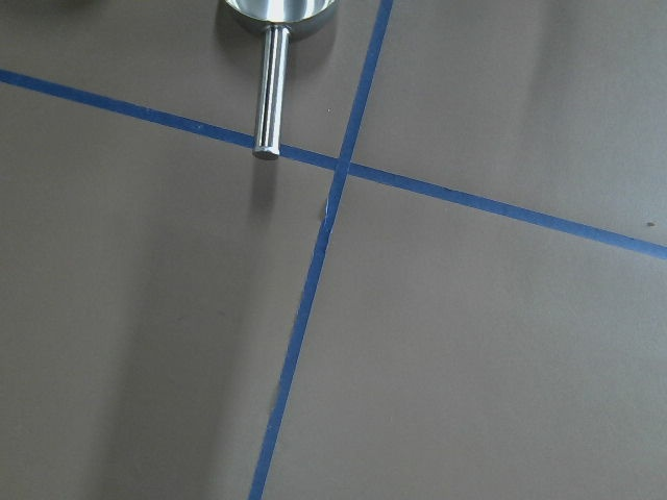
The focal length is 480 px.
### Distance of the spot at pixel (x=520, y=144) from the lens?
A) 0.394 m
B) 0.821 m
A

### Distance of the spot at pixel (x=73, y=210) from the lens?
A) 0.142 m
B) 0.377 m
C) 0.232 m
B

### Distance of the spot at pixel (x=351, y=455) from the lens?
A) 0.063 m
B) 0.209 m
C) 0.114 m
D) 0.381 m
D

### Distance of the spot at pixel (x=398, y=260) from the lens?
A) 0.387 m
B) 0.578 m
A

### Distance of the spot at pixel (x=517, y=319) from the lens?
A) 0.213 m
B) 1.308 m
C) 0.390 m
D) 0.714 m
C

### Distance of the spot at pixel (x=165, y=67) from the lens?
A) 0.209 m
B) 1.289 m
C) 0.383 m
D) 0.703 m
C

